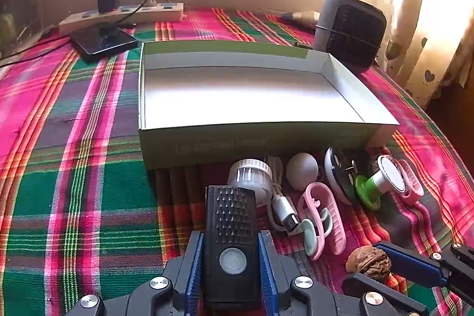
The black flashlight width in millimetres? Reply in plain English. It measures about 26 millimeters.
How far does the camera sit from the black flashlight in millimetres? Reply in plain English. It's roughly 118 millimeters from the lens.
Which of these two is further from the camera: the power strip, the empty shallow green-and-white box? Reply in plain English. The power strip is more distant.
